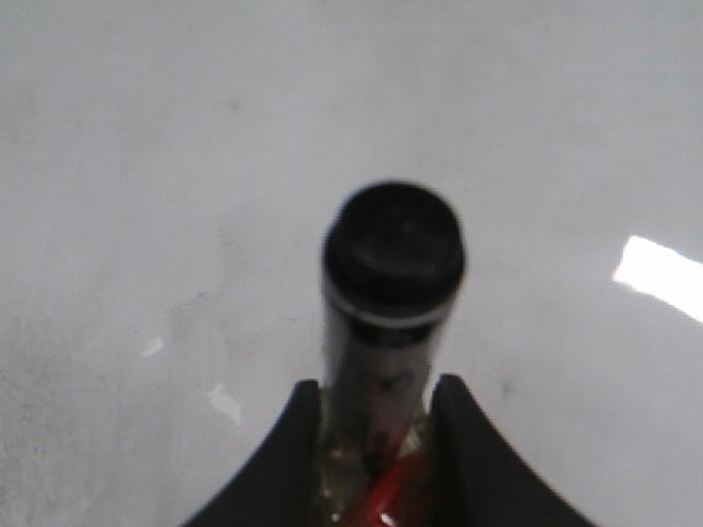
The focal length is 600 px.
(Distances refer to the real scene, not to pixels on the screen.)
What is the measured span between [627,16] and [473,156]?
0.086 metres

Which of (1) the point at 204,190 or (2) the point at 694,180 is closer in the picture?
(2) the point at 694,180

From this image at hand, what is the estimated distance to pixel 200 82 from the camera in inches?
11.22

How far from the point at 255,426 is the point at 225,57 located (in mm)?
172

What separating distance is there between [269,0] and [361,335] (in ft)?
0.826

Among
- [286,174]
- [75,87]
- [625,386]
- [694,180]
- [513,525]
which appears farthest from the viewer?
[75,87]

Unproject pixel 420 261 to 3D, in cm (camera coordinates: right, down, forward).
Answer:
(0.8, 0.0, 7.3)

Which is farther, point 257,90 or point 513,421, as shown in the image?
point 257,90

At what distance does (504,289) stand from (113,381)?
151 mm

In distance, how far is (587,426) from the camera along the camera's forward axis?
185 millimetres

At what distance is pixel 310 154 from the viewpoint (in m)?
0.253

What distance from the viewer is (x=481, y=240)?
218mm

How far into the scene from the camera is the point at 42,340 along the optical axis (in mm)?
252

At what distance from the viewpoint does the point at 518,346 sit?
0.657 ft

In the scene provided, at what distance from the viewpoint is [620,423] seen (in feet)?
0.601

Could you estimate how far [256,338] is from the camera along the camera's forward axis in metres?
0.227

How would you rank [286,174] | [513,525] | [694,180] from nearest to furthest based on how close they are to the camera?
[513,525] → [694,180] → [286,174]

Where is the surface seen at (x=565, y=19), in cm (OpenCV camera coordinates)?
(8.8, -10.1, 24.8)

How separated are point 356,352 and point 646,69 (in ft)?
0.652

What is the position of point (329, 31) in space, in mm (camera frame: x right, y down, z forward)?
(-10, -106, 276)

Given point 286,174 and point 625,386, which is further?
point 286,174

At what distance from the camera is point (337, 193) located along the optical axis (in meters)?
0.242

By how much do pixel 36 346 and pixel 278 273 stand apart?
0.105 m
